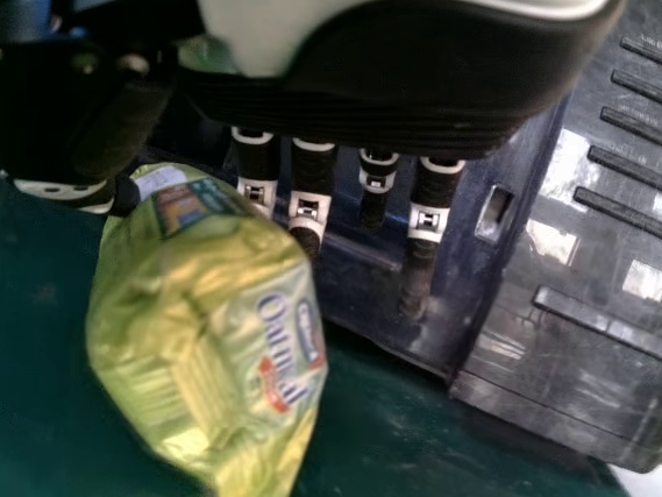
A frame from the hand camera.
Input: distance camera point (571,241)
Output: roughly 146 millimeters
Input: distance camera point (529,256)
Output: roughly 151 millimeters
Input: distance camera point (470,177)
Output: roughly 187 millimeters
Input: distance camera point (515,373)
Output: roughly 150 millimeters
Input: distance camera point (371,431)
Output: roughly 138 millimeters
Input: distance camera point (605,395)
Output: roughly 137 millimeters
